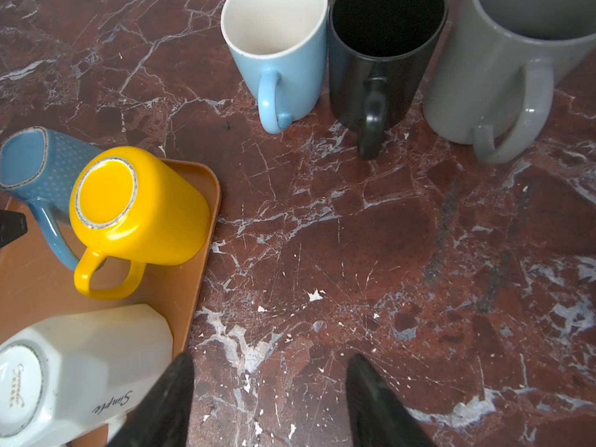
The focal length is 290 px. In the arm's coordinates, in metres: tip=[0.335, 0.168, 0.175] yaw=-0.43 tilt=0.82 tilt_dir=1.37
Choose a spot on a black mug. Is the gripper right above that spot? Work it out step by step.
Black mug: pixel (391, 7)
Going straight down, the gripper lands at: (308, 329)
Gap right in the picture: about 0.086 m
Gap up in the picture: about 0.235 m
Picture right, in the arm's axes = (cos(yaw), sin(yaw)) = (cos(-0.43), sin(-0.43)) = (0.909, -0.417)
Picture up, in the arm's axes = (-sin(yaw), cos(yaw)) = (0.417, 0.909)
Move = gap right * picture right + gap up * picture up = 0.086 * (0.909, -0.417) + 0.235 * (0.417, 0.909) = (0.176, 0.178) m
Target = tip + move = (0.335, 0.168) + (0.176, 0.178) = (0.511, 0.346) m
Distance to move = sqrt(0.176^2 + 0.178^2) = 0.250 m
Lined up (within 0.02 m)? 0.250 >= 0.02, so no
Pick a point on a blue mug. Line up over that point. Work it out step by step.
Blue mug: pixel (43, 159)
Going straight down, the gripper lands at: (308, 329)
Gap right in the picture: about -0.189 m
Gap up in the picture: about 0.120 m
Picture right, in the arm's axes = (cos(yaw), sin(yaw)) = (cos(-0.43), sin(-0.43)) = (0.909, -0.417)
Picture up, in the arm's axes = (-sin(yaw), cos(yaw)) = (0.417, 0.909)
Move = gap right * picture right + gap up * picture up = -0.189 * (0.909, -0.417) + 0.120 * (0.417, 0.909) = (-0.122, 0.188) m
Target = tip + move = (0.335, 0.168) + (-0.122, 0.188) = (0.213, 0.356) m
Distance to move = sqrt((-0.122)^2 + 0.188^2) = 0.224 m
Lined up before moving (within 0.02 m)? 0.224 >= 0.02, so no
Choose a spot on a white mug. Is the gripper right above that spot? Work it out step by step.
White mug: pixel (76, 369)
Going straight down, the gripper lands at: (308, 329)
Gap right in the picture: about -0.132 m
Gap up in the picture: about -0.017 m
Picture right, in the arm's axes = (cos(yaw), sin(yaw)) = (cos(-0.43), sin(-0.43)) = (0.909, -0.417)
Picture up, in the arm's axes = (-sin(yaw), cos(yaw)) = (0.417, 0.909)
Move = gap right * picture right + gap up * picture up = -0.132 * (0.909, -0.417) + (-0.017) * (0.417, 0.909) = (-0.127, 0.040) m
Target = tip + move = (0.335, 0.168) + (-0.127, 0.040) = (0.208, 0.208) m
Distance to move = sqrt((-0.127)^2 + 0.040^2) = 0.133 m
Lined up (within 0.02 m)? 0.133 >= 0.02, so no
